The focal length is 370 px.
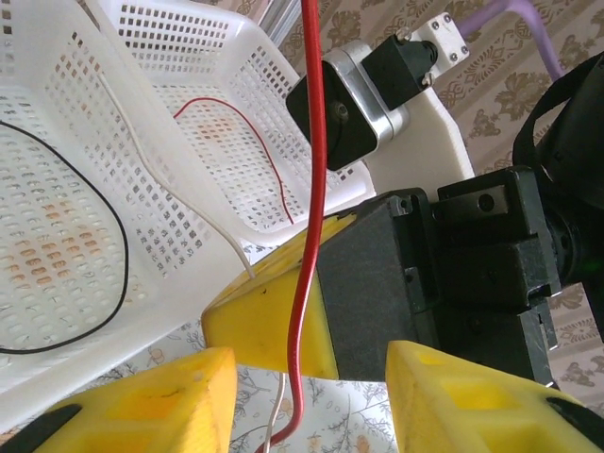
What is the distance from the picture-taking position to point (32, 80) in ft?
1.248

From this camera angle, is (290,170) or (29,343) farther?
(290,170)

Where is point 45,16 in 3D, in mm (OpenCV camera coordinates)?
(-248, -201, 348)

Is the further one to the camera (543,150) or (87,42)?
(87,42)

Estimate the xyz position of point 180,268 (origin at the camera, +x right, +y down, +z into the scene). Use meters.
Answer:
(-0.116, 0.039, 0.342)

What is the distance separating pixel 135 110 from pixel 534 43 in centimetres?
51.9

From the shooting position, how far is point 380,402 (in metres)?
0.454

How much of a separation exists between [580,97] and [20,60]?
1.548ft

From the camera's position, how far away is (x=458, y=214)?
0.130m

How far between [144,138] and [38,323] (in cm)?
17.7

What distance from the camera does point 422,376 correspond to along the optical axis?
0.072 m

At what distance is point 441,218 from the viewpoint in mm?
137

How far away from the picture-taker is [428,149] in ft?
0.475

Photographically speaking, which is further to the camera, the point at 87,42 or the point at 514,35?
the point at 514,35

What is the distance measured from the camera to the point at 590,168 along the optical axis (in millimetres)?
147

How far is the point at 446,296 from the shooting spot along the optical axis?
0.129 metres

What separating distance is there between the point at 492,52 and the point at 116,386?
2.040ft
